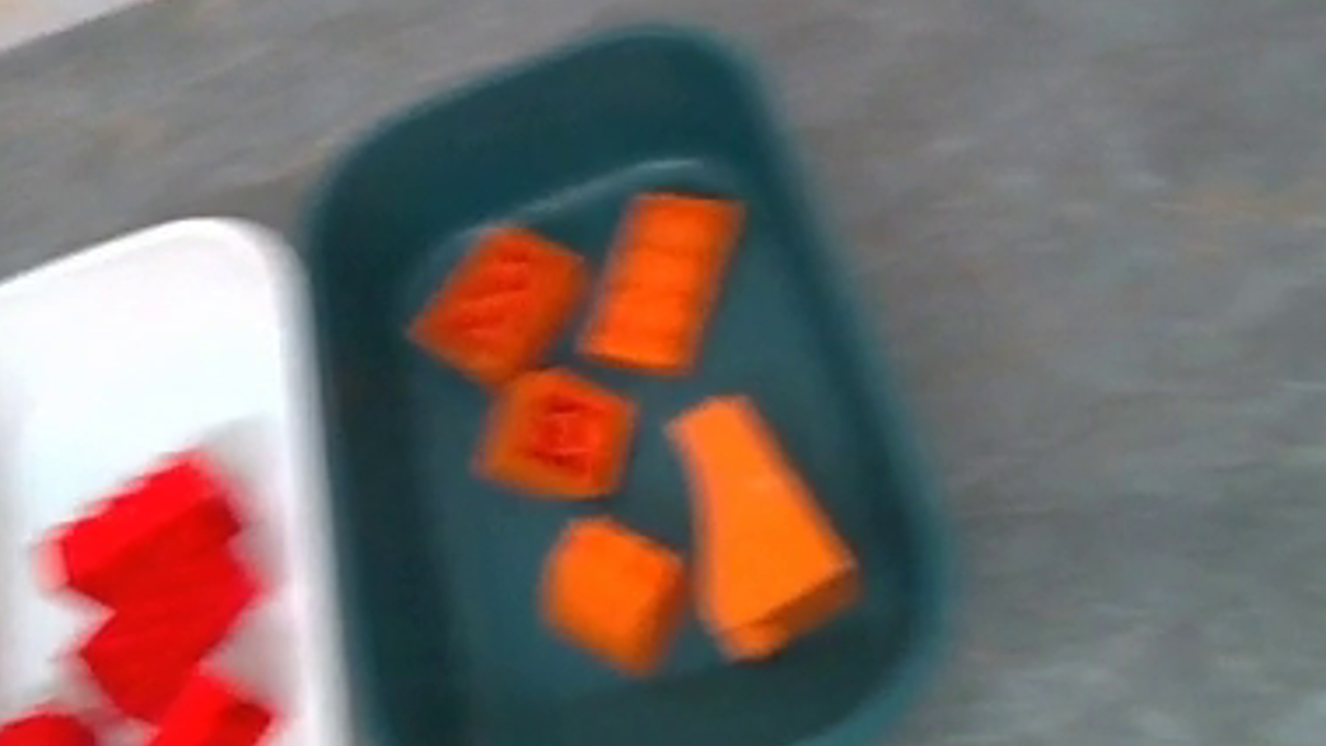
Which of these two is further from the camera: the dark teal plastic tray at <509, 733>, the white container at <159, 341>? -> the white container
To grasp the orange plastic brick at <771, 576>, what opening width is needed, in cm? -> roughly 3.6cm
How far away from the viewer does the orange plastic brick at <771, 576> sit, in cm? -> roughly 38.0cm
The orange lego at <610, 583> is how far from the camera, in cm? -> roughly 39.7cm
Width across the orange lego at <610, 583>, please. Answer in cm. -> roughly 4.2cm
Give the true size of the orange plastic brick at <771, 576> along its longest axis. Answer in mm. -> roughly 71mm
